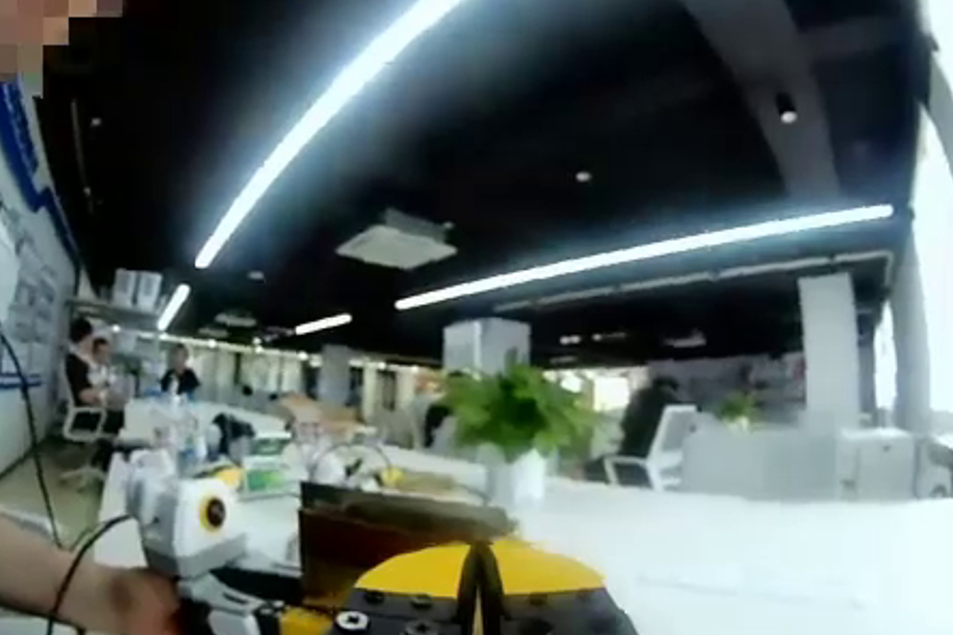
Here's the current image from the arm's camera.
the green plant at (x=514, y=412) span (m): 0.275
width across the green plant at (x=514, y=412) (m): 0.189
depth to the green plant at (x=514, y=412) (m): 0.972
